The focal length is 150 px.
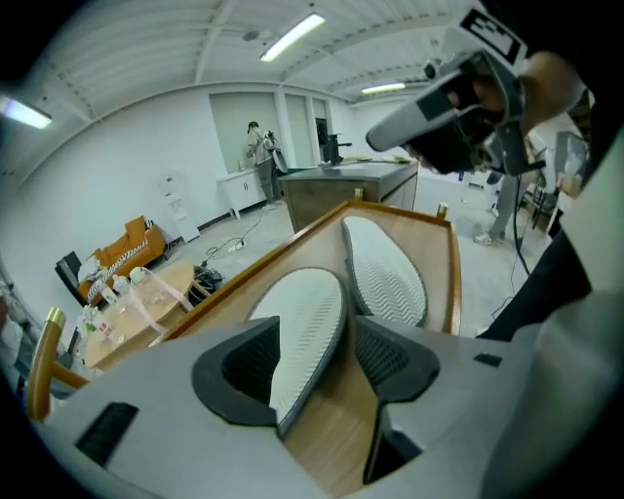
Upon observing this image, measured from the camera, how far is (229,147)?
2.319 m

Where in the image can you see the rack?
[327,430]

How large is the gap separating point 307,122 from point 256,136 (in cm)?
214.0

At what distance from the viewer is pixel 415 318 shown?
0.131 meters

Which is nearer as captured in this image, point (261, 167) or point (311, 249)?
point (311, 249)

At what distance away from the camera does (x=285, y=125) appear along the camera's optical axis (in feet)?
9.314

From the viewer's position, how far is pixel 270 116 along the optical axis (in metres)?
2.610

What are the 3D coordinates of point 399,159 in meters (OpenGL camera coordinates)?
(0.445, 0.469, -0.657)

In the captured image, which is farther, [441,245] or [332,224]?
[332,224]

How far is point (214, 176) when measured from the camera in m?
2.277

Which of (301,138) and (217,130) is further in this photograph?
(301,138)

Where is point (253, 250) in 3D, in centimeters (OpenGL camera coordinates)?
(-68.1, -4.3, -155.3)

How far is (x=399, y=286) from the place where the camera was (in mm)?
163

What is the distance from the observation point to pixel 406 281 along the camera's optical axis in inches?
6.60

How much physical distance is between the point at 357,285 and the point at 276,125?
4.018 meters

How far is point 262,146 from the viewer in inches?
85.41

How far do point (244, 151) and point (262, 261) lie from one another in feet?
11.000

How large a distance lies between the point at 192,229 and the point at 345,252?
2.839 metres
